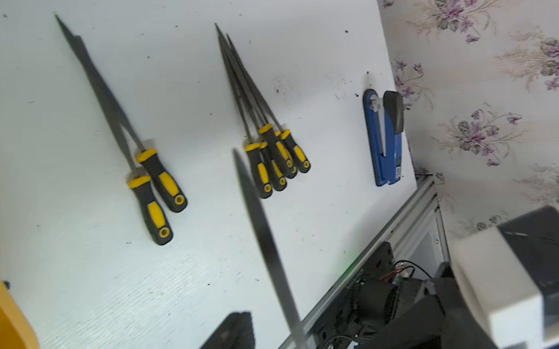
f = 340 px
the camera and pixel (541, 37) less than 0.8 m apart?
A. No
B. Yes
B. Yes

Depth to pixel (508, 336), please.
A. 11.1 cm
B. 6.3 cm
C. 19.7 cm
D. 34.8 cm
A. 11.1 cm

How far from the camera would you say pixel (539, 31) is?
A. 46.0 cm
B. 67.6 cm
A. 46.0 cm

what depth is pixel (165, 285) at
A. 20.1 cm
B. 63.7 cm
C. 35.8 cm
C. 35.8 cm

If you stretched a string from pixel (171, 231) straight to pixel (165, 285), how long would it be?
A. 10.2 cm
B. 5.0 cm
B. 5.0 cm

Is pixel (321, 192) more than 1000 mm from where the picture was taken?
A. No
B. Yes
A. No

